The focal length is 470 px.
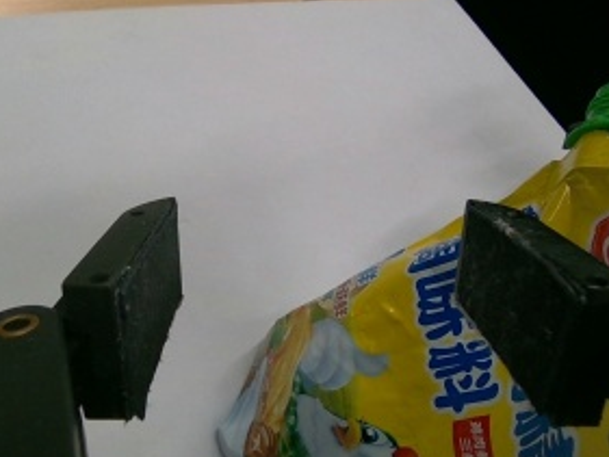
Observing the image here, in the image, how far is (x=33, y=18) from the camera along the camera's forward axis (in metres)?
0.28

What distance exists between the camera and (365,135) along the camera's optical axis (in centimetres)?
38.9

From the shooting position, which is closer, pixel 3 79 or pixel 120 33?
pixel 3 79

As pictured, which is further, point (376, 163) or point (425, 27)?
point (425, 27)

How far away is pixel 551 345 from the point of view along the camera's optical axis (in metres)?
0.07

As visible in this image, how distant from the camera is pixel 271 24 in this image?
398mm

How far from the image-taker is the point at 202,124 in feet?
1.01

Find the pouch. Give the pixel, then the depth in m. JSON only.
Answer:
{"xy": [421, 399], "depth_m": 0.142}

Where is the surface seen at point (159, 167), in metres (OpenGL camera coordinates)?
(-0.086, 0.036, -0.273)

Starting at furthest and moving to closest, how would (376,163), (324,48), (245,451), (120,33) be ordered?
(324,48) → (376,163) → (120,33) → (245,451)

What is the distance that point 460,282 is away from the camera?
0.11 m

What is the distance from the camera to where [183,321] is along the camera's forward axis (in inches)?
9.29

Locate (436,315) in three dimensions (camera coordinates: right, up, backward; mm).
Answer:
(41, -27, -149)

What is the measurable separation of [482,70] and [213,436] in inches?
19.73

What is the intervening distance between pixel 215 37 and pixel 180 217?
0.545 feet

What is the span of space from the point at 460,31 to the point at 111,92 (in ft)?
1.48

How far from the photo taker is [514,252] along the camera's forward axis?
0.280ft

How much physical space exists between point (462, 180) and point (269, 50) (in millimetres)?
204
